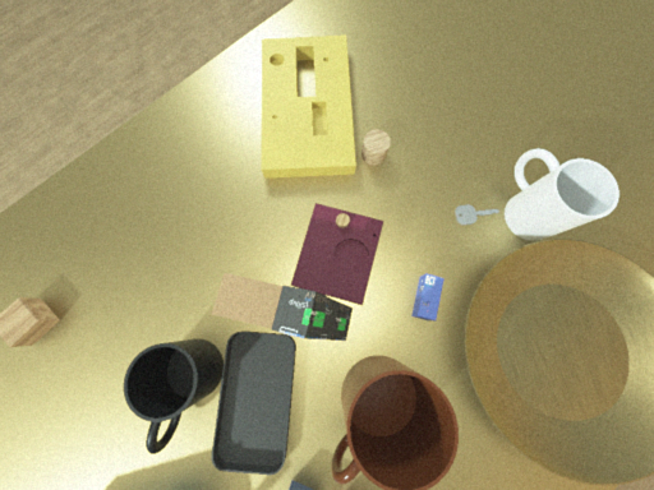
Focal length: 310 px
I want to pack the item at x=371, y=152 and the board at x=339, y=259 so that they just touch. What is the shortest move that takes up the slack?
7.8 cm
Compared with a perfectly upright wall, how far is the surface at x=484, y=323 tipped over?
64°
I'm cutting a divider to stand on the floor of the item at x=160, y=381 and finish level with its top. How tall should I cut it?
7.7 cm
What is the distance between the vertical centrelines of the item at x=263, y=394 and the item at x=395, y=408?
14.4 cm
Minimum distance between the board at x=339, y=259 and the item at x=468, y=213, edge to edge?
9.8 cm
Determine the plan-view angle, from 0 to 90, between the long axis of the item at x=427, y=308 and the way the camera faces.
16°
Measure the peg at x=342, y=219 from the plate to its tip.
0.9 cm
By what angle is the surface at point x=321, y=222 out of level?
0°
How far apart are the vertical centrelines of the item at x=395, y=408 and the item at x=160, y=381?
22.4 cm
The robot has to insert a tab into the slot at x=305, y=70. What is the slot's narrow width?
2.7 cm
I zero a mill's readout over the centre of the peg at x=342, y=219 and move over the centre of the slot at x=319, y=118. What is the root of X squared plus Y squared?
14.6 cm
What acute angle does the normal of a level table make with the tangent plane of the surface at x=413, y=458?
0°
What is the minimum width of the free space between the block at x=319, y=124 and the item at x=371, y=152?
1.2 cm
